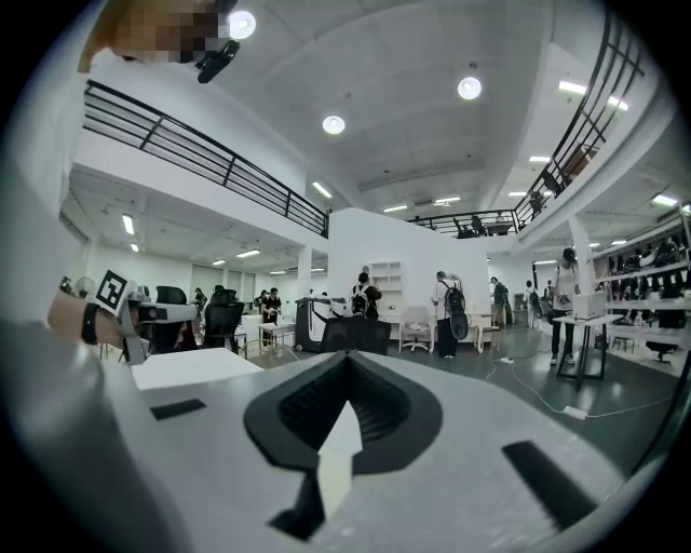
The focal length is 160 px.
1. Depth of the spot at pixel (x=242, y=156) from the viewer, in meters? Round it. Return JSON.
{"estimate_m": 2.8}
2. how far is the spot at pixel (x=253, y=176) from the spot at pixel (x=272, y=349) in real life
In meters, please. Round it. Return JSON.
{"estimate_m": 3.7}
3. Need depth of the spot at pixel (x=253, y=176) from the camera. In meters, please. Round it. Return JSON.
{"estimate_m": 3.0}
